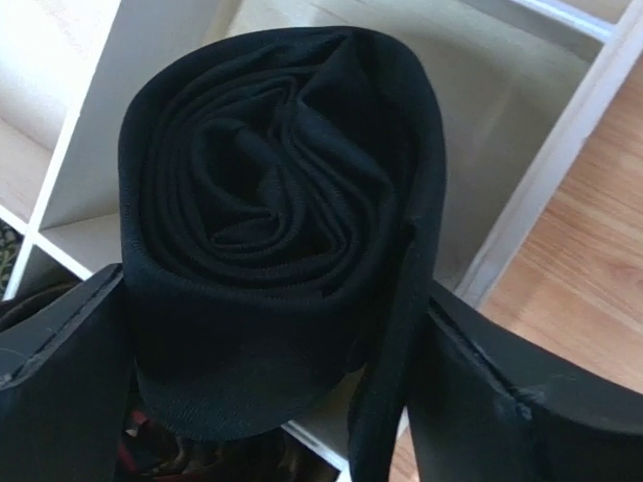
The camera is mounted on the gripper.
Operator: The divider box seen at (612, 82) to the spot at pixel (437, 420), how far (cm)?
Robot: 7.1 centimetres
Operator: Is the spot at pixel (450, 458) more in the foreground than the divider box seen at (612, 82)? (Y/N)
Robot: Y
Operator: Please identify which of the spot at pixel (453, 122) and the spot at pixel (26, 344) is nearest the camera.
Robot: the spot at pixel (26, 344)
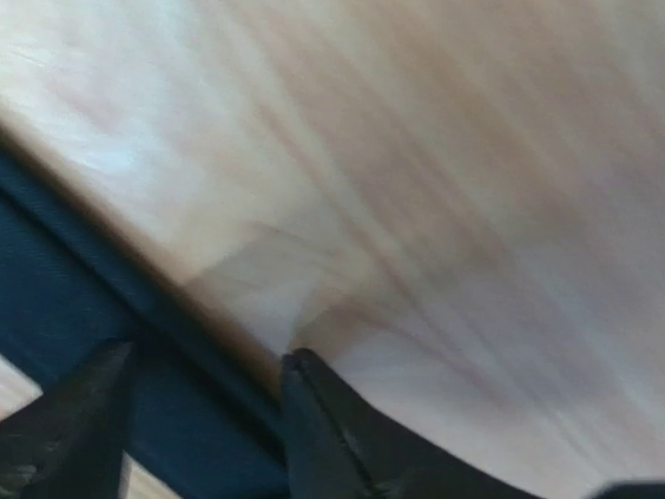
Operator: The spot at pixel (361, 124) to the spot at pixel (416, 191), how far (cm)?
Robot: 1.4 centimetres
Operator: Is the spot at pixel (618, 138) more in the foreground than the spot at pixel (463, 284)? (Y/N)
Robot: Y
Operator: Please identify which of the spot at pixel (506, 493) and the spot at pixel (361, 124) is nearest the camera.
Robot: the spot at pixel (506, 493)
